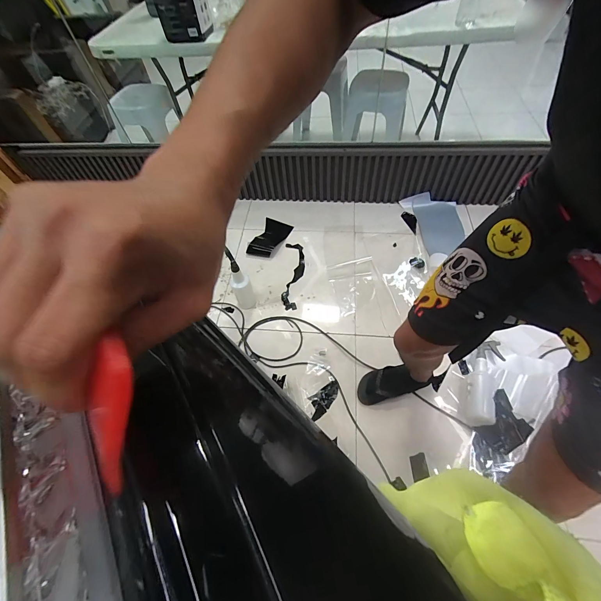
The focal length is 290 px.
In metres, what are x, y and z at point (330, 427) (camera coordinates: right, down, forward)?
(0.106, 0.445, 1.033)

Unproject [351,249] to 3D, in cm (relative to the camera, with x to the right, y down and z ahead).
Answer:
(25.3, -25.3, 144.8)

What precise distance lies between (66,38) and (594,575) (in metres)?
2.83

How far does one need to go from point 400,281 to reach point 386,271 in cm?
8.2

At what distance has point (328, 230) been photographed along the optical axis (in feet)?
5.07

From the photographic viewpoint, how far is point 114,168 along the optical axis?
1.73 m

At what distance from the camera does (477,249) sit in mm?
496

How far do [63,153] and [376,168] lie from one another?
1672 millimetres

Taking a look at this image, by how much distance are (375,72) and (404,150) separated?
14.74 inches

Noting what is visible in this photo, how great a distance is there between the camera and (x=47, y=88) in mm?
1949

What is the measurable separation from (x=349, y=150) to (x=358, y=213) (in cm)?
31.3

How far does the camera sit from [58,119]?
1.79 metres

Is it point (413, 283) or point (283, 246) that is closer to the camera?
point (413, 283)

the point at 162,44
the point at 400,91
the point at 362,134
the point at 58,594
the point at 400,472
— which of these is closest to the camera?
the point at 58,594

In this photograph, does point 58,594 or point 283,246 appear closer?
point 58,594

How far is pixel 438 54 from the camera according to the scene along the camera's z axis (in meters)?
1.45

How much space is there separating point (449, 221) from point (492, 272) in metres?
1.22

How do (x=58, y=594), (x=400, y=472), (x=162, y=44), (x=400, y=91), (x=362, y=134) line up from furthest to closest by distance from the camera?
1. (x=362, y=134)
2. (x=400, y=91)
3. (x=162, y=44)
4. (x=400, y=472)
5. (x=58, y=594)

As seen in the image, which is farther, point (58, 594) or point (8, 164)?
point (8, 164)

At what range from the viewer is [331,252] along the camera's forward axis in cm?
146.1

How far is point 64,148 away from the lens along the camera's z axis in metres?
1.61

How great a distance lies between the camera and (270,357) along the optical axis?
1.19 meters

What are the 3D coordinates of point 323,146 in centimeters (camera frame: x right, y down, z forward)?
(11.3, -76.3, 145.3)
